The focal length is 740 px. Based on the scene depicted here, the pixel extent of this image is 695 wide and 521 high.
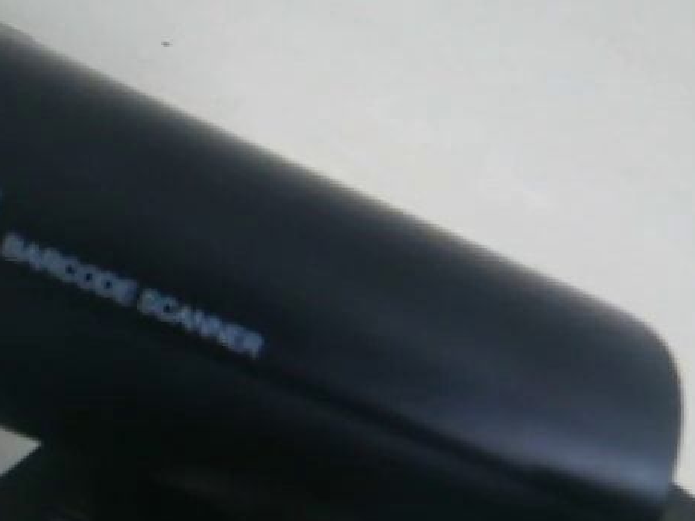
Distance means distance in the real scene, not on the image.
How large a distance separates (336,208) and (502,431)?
0.029m

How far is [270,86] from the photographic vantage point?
0.693ft

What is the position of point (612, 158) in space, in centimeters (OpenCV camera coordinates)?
(7.9, -3.1, 22.5)

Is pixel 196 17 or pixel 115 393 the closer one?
pixel 115 393

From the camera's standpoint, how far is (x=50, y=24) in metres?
0.207

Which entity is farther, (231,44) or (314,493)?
(231,44)

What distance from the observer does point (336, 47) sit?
0.714 feet

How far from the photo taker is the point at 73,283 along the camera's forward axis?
0.068 meters

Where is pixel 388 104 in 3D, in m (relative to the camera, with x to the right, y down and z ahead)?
(0.012, -0.046, 0.216)

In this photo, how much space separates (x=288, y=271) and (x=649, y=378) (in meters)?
0.043

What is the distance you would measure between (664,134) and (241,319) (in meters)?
0.196

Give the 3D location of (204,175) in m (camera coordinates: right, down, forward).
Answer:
(-0.015, -0.009, 0.076)

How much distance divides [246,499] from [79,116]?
42 mm

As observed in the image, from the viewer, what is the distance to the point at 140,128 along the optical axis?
76 millimetres

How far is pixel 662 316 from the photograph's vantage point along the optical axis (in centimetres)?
21.8

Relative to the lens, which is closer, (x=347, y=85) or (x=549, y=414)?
(x=549, y=414)

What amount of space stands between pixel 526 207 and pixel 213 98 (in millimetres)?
95

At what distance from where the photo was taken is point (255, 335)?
7.1 cm

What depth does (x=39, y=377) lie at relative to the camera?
71 mm

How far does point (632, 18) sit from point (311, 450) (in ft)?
0.695

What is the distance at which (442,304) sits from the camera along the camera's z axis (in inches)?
3.09
